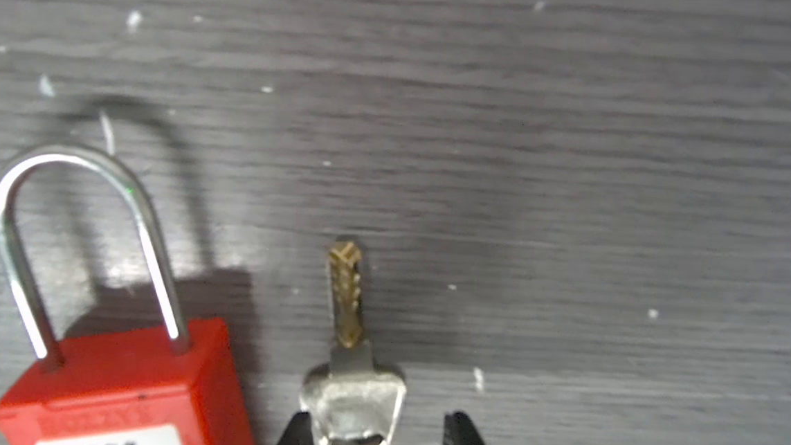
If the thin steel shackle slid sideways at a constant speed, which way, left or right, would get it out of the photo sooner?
left
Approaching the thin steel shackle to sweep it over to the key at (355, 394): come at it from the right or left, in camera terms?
left
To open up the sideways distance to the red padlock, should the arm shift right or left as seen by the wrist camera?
right
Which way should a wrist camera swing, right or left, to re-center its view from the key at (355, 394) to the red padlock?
left
